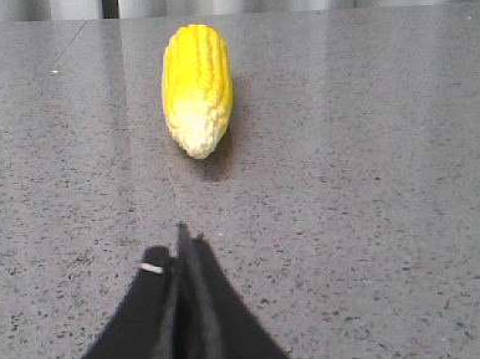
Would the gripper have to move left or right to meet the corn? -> right
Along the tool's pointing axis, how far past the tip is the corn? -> roughly 25.6 cm
